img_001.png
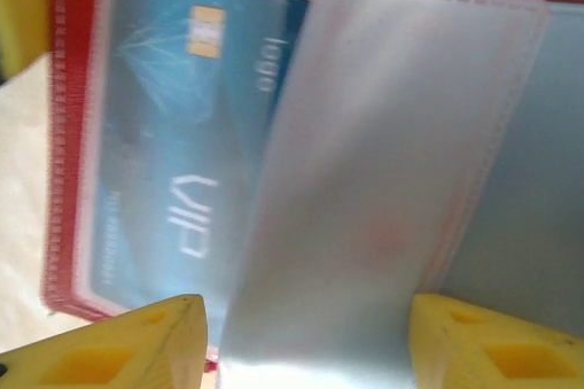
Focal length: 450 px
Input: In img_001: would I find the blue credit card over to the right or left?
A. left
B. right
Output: A
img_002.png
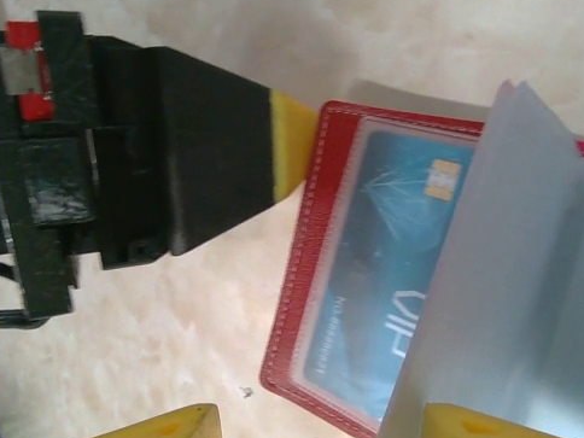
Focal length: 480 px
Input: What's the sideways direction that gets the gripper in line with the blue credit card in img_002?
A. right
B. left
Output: A
